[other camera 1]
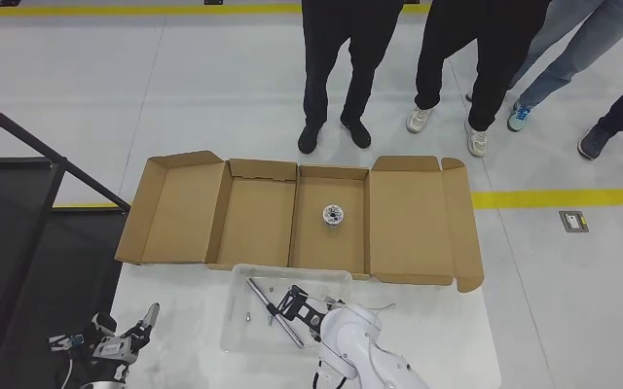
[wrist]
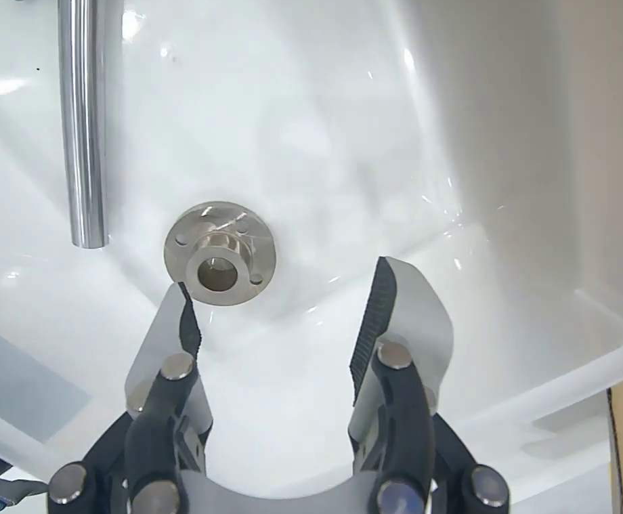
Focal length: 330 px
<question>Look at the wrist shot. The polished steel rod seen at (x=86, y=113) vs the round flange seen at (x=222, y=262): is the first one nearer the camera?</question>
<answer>Yes.</answer>
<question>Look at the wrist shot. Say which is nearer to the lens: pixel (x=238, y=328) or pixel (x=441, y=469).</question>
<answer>Pixel (x=441, y=469).</answer>
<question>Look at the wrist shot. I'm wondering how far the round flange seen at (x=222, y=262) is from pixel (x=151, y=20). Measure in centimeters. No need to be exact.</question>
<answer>11 cm.</answer>
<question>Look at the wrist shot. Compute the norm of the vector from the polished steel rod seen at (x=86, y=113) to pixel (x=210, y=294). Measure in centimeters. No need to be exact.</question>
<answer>10 cm.</answer>
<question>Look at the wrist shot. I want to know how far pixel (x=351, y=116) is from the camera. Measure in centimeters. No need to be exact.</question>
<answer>15 cm.</answer>
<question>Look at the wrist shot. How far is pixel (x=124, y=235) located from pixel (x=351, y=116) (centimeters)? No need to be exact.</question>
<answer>13 cm.</answer>
